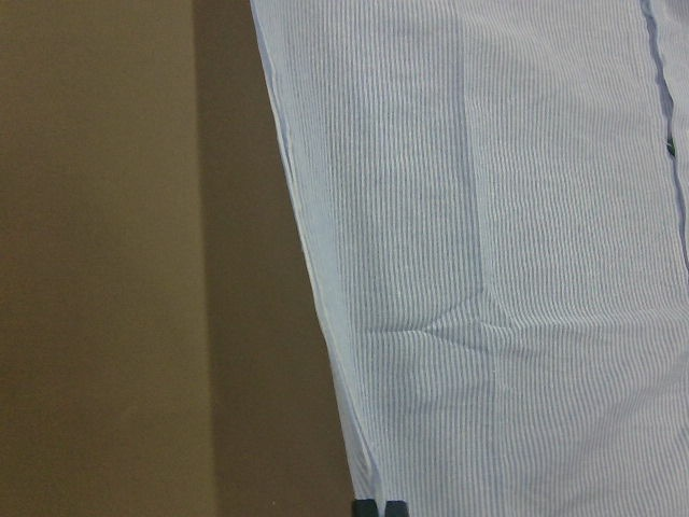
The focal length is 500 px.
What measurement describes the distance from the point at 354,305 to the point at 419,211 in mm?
58

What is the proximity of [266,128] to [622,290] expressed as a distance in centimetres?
20.4

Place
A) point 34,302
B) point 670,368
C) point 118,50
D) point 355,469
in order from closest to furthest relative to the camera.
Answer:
point 355,469
point 34,302
point 118,50
point 670,368

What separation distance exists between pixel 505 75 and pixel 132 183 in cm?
20.2

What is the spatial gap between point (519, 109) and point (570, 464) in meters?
0.18

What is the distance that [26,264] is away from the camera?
203 mm

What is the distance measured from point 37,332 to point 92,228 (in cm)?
4.7

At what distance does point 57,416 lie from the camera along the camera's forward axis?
19.5cm

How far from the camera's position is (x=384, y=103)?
0.836 feet

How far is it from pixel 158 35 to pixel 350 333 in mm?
167

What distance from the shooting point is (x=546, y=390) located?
0.24 metres

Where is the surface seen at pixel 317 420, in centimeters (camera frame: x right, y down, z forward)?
(-1.2, 6.9, 21.8)

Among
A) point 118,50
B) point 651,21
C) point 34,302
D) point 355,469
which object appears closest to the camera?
point 355,469

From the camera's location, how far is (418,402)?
0.23 meters

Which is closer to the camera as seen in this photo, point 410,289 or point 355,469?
point 355,469

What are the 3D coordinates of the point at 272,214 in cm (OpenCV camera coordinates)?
(-3.3, -2.2, 23.2)

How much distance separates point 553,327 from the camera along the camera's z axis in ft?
0.83

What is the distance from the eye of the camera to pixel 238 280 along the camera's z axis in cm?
22.2

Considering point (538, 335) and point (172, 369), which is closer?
point (172, 369)

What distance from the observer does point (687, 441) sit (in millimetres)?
258

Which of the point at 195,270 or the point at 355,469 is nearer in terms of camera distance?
the point at 355,469

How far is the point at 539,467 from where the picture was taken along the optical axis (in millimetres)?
235

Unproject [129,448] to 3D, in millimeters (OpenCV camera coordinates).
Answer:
(-86, 75, 199)
